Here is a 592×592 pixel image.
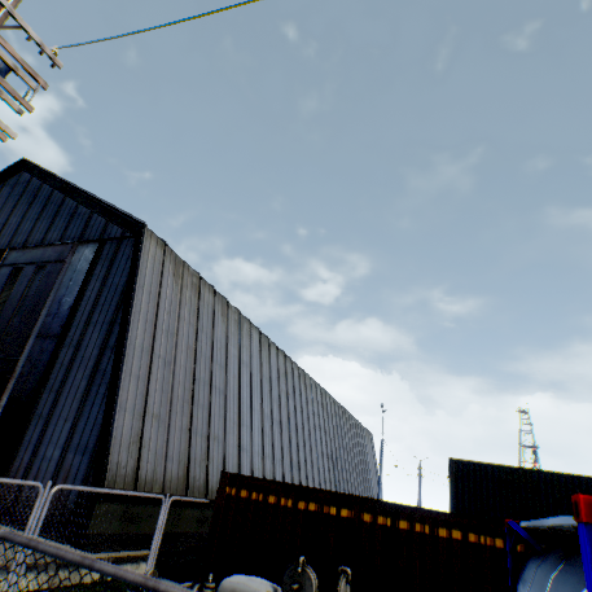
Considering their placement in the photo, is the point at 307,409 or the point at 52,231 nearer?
the point at 52,231

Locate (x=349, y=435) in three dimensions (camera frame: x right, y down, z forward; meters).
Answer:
(5.23, 14.03, 42.95)

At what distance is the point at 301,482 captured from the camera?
2704cm

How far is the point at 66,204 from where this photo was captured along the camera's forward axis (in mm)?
20028

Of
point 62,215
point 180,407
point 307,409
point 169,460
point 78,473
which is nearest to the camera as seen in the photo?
point 78,473

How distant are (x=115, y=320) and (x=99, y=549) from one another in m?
7.20

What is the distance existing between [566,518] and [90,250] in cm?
1834

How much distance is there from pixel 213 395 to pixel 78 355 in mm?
6246

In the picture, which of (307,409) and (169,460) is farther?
(307,409)

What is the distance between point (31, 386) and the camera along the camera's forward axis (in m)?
15.1

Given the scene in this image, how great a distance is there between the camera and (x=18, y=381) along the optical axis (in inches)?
609

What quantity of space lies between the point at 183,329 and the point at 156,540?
346 inches

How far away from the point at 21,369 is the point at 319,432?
76.3 feet

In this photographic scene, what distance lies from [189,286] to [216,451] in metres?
7.37

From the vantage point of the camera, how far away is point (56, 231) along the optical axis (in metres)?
19.2

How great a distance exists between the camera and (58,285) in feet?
56.4

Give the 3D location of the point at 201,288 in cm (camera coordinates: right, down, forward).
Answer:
(-461, -39, 1985)

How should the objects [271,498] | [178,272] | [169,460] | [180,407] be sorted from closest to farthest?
[271,498], [169,460], [180,407], [178,272]

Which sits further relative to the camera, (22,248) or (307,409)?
(307,409)

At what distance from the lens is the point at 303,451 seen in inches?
1148

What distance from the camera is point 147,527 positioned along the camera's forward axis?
44.6 feet

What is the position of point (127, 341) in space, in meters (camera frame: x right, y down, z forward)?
(-5.80, 1.55, 14.03)

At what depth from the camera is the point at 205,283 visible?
67.6 ft
